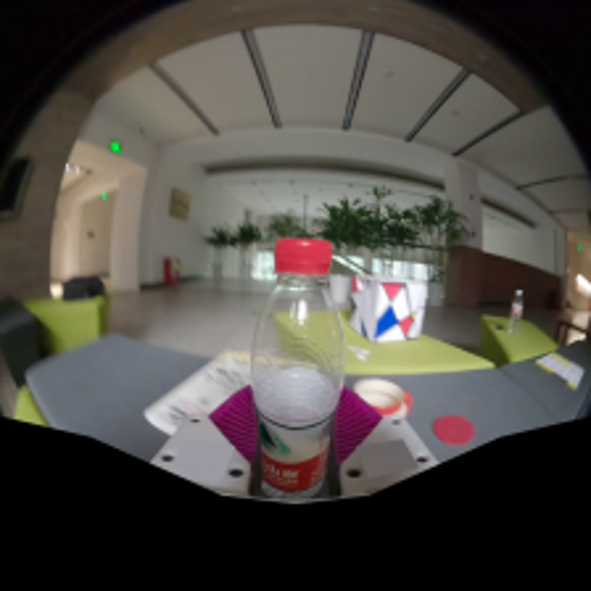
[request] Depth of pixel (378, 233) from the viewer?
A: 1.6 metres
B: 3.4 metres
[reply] B
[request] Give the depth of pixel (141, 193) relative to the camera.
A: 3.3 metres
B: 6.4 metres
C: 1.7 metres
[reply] A
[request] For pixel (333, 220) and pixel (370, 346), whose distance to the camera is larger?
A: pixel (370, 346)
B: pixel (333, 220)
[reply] B
